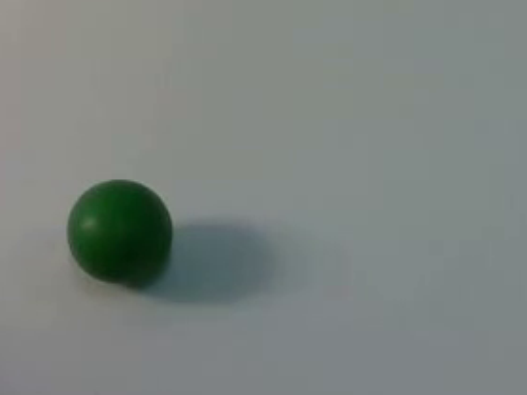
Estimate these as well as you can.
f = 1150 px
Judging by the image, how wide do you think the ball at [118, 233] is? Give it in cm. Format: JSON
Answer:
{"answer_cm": 4.2}
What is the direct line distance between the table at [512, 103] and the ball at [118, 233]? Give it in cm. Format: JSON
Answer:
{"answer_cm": 20.4}
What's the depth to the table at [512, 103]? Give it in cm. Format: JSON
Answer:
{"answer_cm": 54.6}
